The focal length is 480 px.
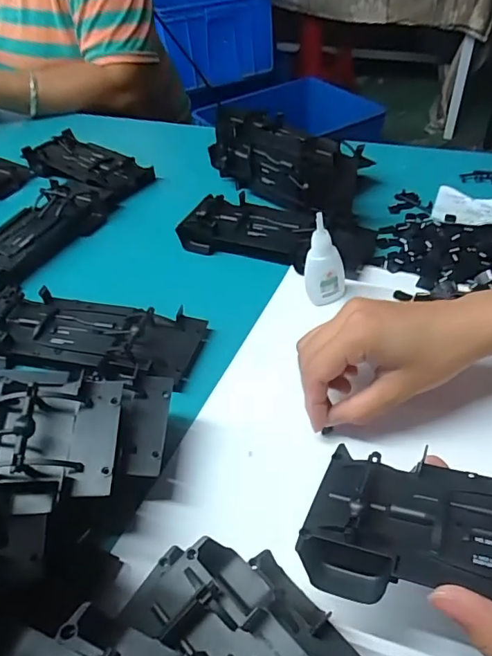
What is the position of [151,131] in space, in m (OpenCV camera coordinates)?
(-0.125, -0.264, 0.712)

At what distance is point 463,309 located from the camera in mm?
295

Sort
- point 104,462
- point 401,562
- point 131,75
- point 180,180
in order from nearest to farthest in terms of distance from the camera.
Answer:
point 401,562
point 104,462
point 180,180
point 131,75

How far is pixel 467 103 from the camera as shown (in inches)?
91.80

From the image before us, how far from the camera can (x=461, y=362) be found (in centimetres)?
28.3

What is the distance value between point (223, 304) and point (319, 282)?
0.247m

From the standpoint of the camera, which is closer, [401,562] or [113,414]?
[401,562]

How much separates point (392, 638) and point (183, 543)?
13.1 centimetres

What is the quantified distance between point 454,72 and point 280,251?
2.313 m

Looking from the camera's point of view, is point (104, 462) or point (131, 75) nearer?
point (104, 462)

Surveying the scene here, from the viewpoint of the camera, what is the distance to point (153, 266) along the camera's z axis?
61.6cm

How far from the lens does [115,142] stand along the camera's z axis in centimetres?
68.4

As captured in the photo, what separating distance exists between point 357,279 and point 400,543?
281mm

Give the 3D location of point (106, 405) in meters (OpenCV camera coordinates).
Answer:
(-0.082, 0.048, 0.293)

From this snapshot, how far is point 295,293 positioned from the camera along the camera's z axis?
1.470ft

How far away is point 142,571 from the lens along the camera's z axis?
27.8 cm

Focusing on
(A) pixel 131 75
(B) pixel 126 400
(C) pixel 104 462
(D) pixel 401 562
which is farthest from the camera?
(A) pixel 131 75

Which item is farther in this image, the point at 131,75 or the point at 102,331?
the point at 131,75

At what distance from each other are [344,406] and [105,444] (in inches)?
5.79

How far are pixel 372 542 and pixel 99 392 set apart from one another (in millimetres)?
180

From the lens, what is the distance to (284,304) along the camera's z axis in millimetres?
437

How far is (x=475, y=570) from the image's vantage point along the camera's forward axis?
7.26 inches

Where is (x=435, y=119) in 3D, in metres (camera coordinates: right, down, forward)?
(0.958, -1.025, 2.455)
